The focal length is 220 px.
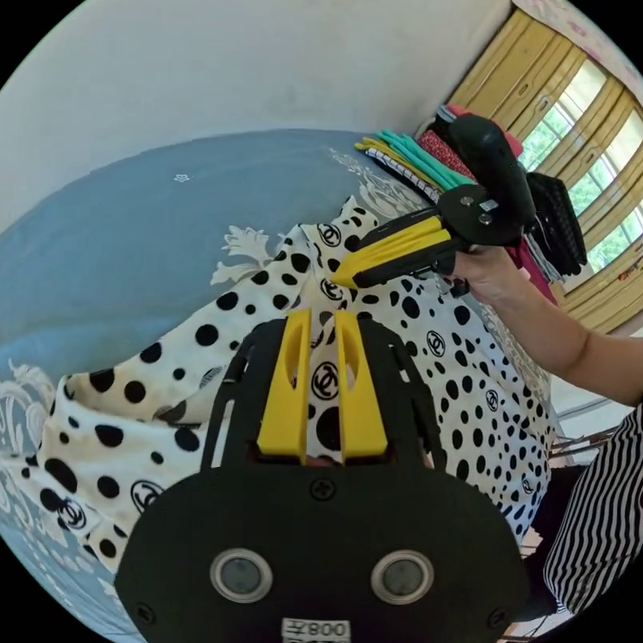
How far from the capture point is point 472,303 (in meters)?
0.438

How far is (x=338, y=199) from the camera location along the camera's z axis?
16.61 inches

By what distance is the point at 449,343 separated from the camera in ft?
1.101

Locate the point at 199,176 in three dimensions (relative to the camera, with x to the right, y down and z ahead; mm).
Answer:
(-217, -256, 311)

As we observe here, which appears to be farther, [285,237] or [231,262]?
[285,237]

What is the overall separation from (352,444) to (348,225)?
33.3cm

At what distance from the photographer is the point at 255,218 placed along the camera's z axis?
0.313 m

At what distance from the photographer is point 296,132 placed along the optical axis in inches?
21.36

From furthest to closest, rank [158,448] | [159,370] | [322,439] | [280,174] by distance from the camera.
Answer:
[280,174] > [322,439] > [159,370] > [158,448]

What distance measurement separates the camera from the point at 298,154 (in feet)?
1.530

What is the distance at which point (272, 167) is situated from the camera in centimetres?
39.6

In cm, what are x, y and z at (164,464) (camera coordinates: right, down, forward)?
(-13.7, 12.5, 14.1)

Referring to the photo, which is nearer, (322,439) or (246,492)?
(246,492)

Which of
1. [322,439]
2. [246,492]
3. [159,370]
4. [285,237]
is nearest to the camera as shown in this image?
[246,492]

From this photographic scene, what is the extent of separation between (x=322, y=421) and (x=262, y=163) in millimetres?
483

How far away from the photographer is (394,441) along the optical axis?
0.205 ft

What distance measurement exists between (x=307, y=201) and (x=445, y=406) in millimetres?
414

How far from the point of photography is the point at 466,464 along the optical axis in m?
0.249

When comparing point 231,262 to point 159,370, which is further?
point 231,262

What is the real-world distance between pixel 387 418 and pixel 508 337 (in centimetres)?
59.8

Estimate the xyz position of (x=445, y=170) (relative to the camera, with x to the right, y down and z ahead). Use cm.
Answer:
(40.2, -48.7, 55.6)

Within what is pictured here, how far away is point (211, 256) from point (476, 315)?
458 millimetres

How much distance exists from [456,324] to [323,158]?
20.42 inches
